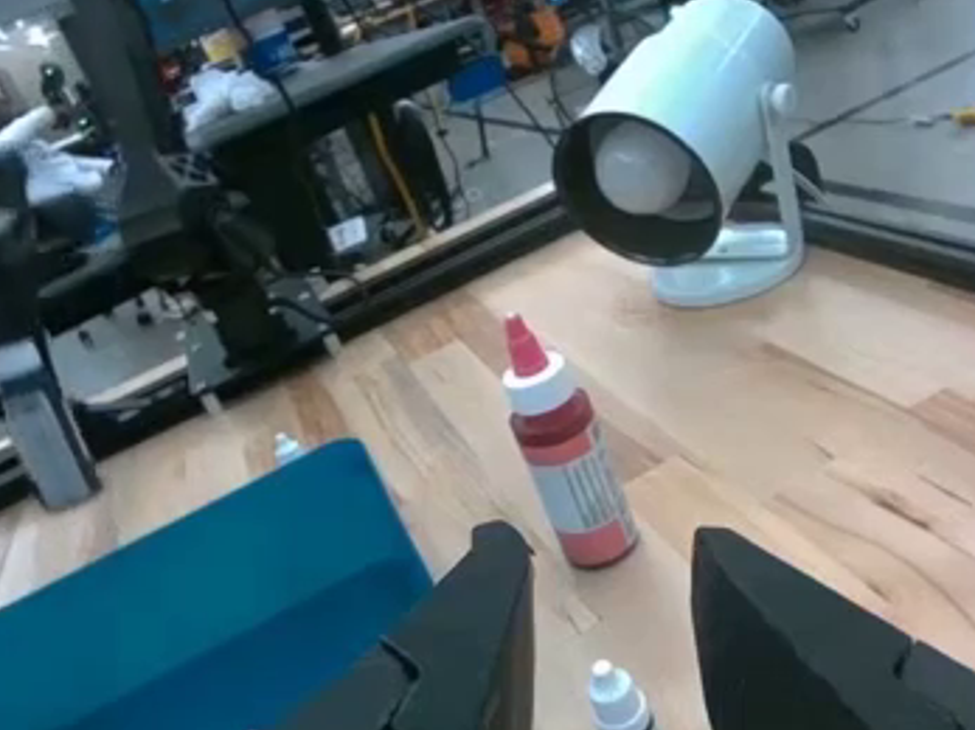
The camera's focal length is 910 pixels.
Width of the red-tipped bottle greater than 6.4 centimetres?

no

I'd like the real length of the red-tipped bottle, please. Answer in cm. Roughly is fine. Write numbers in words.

twelve centimetres

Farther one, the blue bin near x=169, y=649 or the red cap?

the blue bin

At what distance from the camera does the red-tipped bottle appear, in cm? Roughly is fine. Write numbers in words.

thirty-seven centimetres

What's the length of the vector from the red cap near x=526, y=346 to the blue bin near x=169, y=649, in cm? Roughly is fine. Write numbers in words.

twenty-four centimetres

